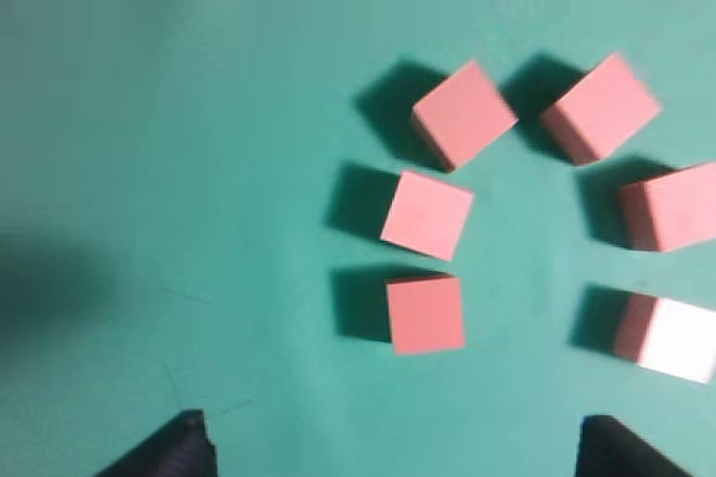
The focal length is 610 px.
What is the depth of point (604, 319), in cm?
28.2
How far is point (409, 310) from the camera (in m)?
0.248
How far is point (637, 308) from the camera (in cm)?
27.0
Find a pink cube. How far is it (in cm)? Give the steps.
Pixel: (609, 105)
Edge pixels: (577, 84), (624, 141)
Size in the image = sqrt((624 - 577)^2 + (141 - 84)^2) = 74 px
Real size ≈ 3.0 cm
Depth = focal length * real size / size in the image = 610 * 3.0 / 74 = 24.7 cm
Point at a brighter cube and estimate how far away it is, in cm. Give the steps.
Pixel: (674, 210)
Edge pixels: (668, 175), (687, 245)
Size in the image = sqrt((687 - 668)^2 + (245 - 175)^2) = 73 px
Real size ≈ 3.0 cm
Depth = focal length * real size / size in the image = 610 * 3.0 / 73 = 25.1 cm
